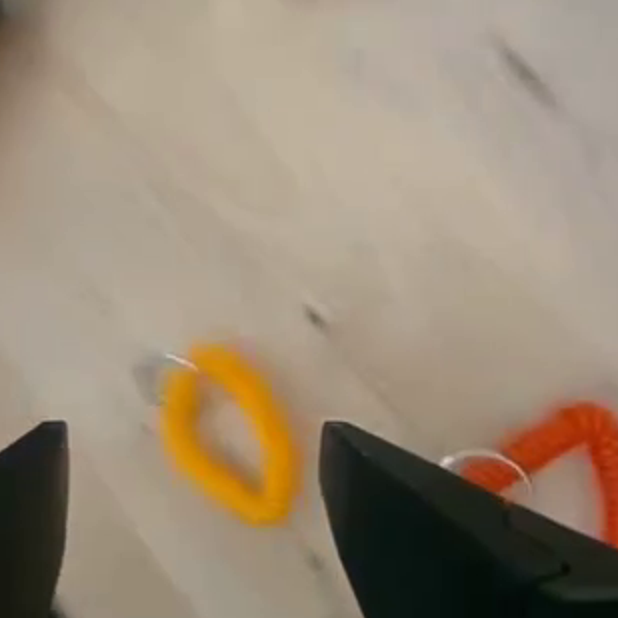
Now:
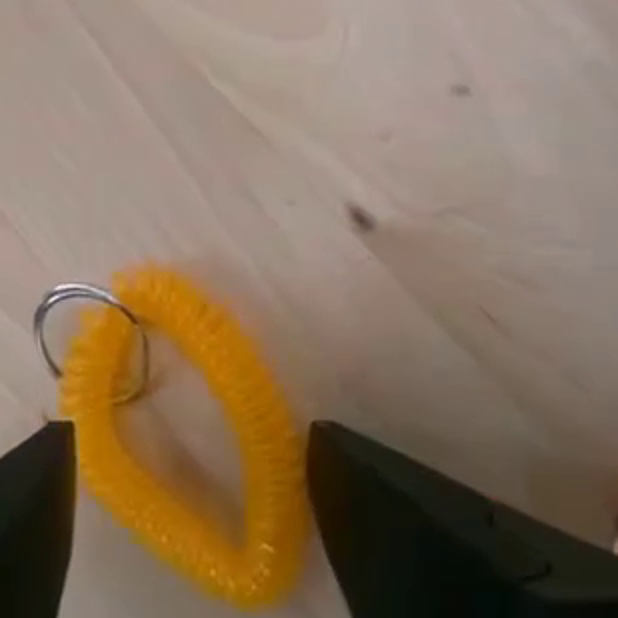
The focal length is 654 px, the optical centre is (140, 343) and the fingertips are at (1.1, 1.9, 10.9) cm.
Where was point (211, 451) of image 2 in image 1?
[243, 444]
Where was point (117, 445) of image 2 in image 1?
[190, 443]
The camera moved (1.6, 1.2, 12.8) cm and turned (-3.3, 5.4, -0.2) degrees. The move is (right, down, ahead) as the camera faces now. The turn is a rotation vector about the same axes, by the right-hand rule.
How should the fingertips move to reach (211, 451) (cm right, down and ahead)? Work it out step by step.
In image 1: (243, 444)
Lens distortion: too large to triangulate
Estimated depth ≈ 9.1 cm
Right of the camera = (x − centre x) × depth / focal length = (211 − 140) × 9.1 / 654 = 1.0 cm
Down from the camera = (y − centre y) × depth / focal length = (451 − 343) × 9.1 / 654 = 1.5 cm
Offset = (right, down, depth) − fingertips = (1.0, 1.5, 9.1) − (1.1, 1.9, 10.9) = (-0.1, -0.4, -1.8) cm
Would the fingertips close on that exact spot? yes
